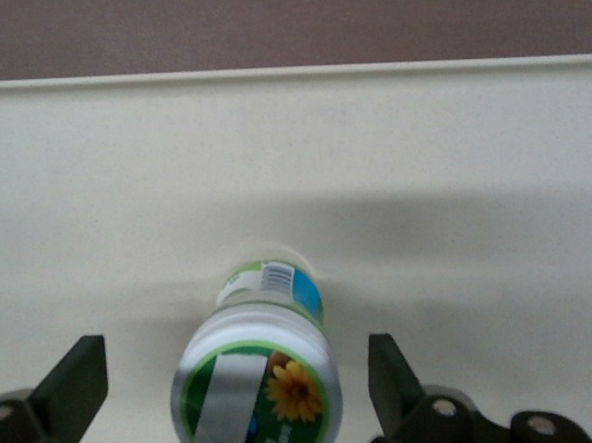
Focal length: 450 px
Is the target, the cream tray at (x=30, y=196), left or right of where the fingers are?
Left
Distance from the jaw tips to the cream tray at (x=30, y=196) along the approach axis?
7.3 cm
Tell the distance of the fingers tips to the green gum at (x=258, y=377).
2.1 cm
